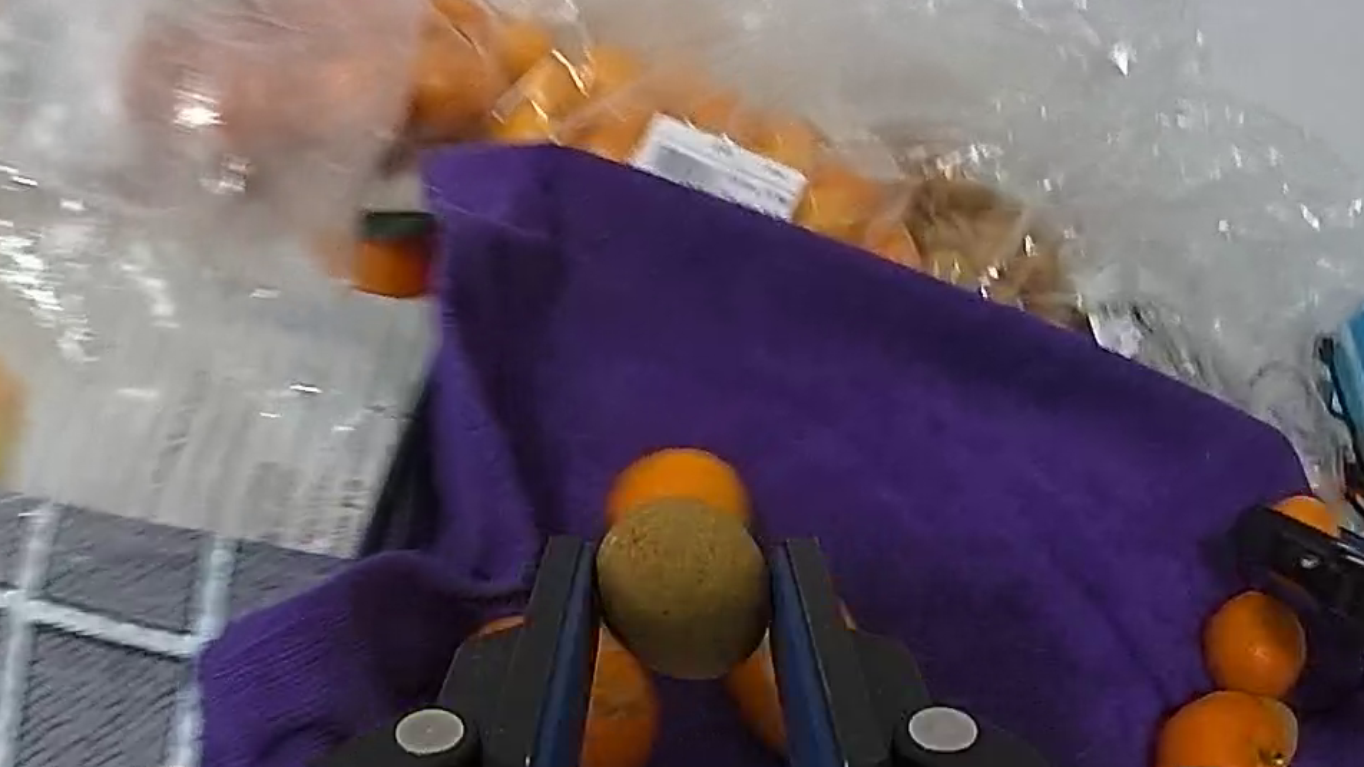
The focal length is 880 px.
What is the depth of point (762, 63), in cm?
32.6
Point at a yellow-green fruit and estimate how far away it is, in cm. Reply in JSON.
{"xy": [682, 569], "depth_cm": 10.9}
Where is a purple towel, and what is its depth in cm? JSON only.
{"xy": [1017, 498], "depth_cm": 27.7}
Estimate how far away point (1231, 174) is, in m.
0.35
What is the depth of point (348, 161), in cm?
22.3
